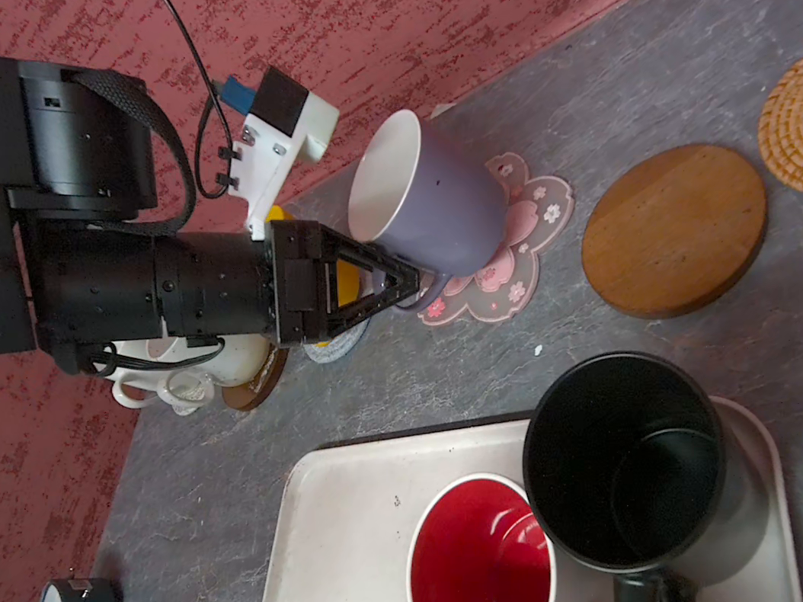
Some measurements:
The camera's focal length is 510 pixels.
which is nearer, the black mug at x=624, y=461 or the flower coaster at x=528, y=241
the black mug
Give me the depth of the purple mug at x=435, y=199.
0.331 metres
Tell me the actual length of the purple mug at x=435, y=199.
0.118 metres
The flower coaster at x=528, y=241 is how far from the black mug at x=624, y=461?
0.184 metres
